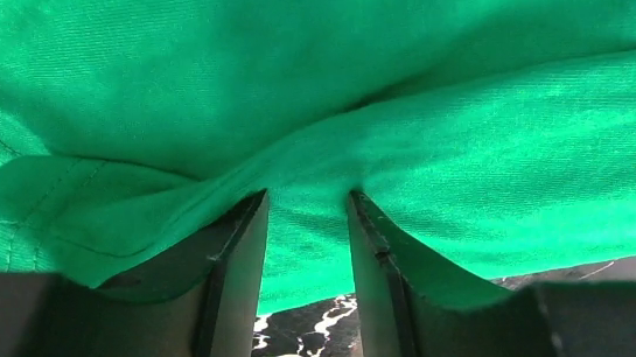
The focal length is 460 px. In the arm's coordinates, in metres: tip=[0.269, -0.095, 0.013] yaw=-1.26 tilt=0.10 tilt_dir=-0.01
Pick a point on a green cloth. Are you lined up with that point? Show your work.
Green cloth: pixel (173, 37)
Spot straight below the gripper: (305, 203)
Gap right in the image ~ -0.032 m
Gap up in the image ~ 0.062 m
Image right, in the arm's axes = (cos(yaw), sin(yaw)) = (cos(-1.26), sin(-1.26)) = (0.306, -0.952)
Image up, in the arm's axes = (-sin(yaw), cos(yaw)) = (0.952, 0.306)
Move = gap right * image right + gap up * image up = -0.032 * (0.306, -0.952) + 0.062 * (0.952, 0.306) = (0.049, 0.049) m
Goal = tip + move = (0.269, -0.095) + (0.049, 0.049) = (0.318, -0.046) m
Length of the move = sqrt(0.049**2 + 0.049**2) = 0.069 m
Lined up (within 0.02 m)? 0.069 >= 0.02, so no
